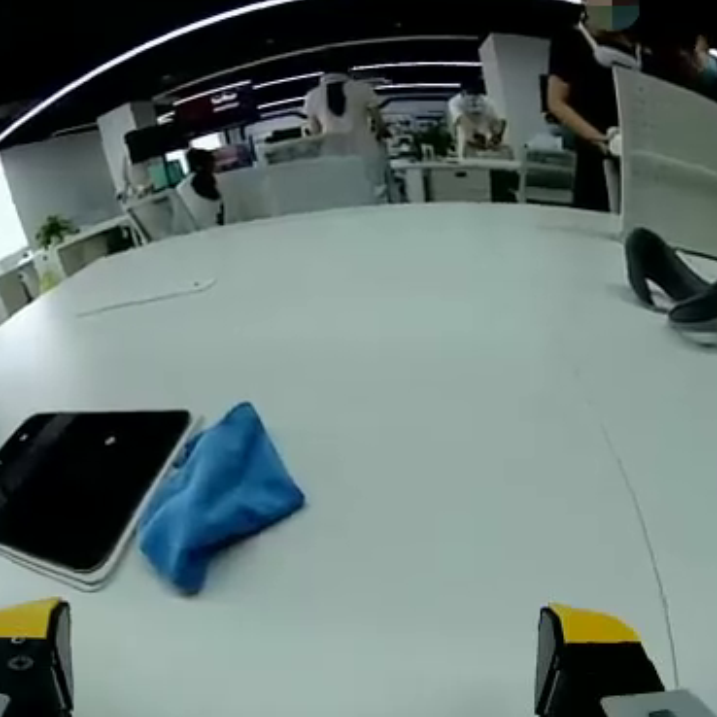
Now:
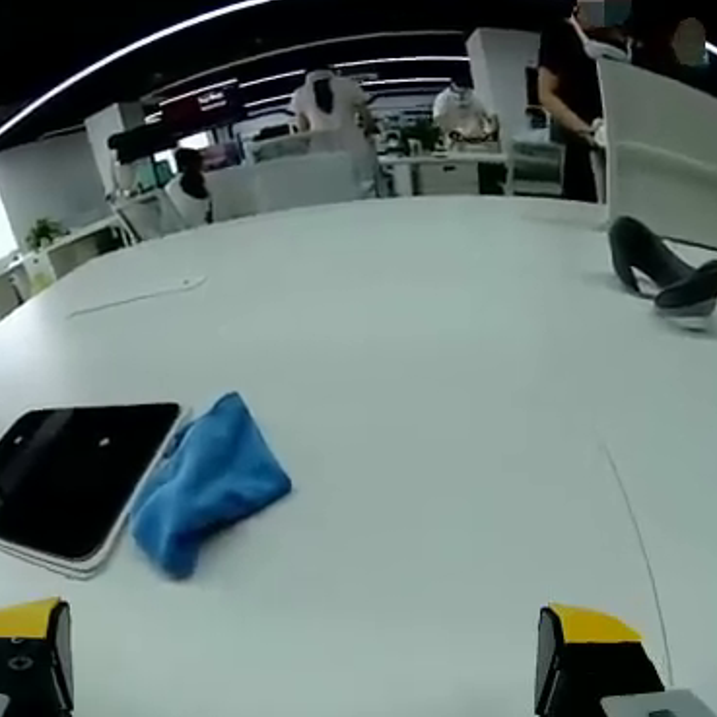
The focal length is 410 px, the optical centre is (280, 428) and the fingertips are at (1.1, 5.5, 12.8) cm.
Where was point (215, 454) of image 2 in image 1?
[227, 467]
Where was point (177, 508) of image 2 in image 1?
[188, 522]
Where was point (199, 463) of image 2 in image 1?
[210, 475]
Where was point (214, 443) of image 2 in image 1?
[226, 456]
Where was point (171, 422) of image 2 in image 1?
[182, 430]
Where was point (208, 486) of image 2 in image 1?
[220, 500]
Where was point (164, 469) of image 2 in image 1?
[173, 479]
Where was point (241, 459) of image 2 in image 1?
[254, 472]
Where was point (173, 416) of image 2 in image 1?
[184, 424]
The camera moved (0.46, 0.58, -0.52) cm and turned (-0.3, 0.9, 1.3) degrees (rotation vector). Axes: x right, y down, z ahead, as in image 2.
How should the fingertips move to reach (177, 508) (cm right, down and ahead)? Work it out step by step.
Match in image 1: (188, 522)
Lens distortion: too large to triangulate
Depth by eye ≈ 21.8 cm
Right of the camera ≈ -5.6 cm
Down from the camera ≈ 4.4 cm
From the fingertips = (right, down, depth) - fingertips = (-5.6, 4.4, 21.8) - (1.1, 5.5, 12.8) = (-6.7, -1.1, 9.0) cm
Between the fingers? no
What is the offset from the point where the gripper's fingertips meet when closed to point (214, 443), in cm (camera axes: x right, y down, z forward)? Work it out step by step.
Match in image 1: (226, 456)
Lens distortion: too large to triangulate
Depth by eye ≈ 25.3 cm
Right of the camera = (x - centre x) × depth / focal length = (214 - 280) × 25.3 / 410 = -4.1 cm
Down from the camera = (y - centre y) × depth / focal length = (443 - 428) × 25.3 / 410 = 0.9 cm
From the fingertips = (right, down, depth) - fingertips = (-4.1, 0.9, 25.3) - (1.1, 5.5, 12.8) = (-5.2, -4.6, 12.5) cm
Between the fingers? no
